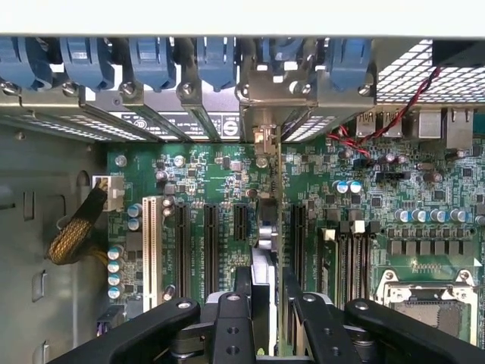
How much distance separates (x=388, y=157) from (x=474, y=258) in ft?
0.331

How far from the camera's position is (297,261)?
8.26 inches

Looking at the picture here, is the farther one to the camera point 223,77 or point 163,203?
point 163,203

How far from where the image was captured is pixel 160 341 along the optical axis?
0.089 m

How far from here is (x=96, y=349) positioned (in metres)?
0.076

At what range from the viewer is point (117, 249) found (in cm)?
20.8

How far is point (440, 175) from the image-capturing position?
20.2cm

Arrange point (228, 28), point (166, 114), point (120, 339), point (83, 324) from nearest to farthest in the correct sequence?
point (228, 28)
point (120, 339)
point (166, 114)
point (83, 324)

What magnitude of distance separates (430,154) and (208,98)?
7.20 inches

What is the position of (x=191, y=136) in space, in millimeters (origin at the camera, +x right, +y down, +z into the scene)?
(-32, -31, 190)

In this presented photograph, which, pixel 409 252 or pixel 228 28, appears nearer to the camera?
pixel 228 28

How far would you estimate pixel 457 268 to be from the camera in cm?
21.5

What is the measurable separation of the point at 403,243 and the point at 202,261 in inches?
5.69

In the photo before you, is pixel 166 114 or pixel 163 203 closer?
pixel 166 114

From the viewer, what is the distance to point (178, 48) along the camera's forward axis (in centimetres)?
9.4

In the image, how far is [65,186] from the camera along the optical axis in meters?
0.176

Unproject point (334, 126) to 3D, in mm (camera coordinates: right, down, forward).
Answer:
(44, -28, 143)

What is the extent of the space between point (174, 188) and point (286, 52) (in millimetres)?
141

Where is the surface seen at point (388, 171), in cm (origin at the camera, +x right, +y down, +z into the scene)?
(10.4, -1.0, 21.0)

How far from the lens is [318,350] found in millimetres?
74

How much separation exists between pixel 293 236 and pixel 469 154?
0.461 feet

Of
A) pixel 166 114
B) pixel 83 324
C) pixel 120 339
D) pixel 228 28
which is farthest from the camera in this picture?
pixel 83 324
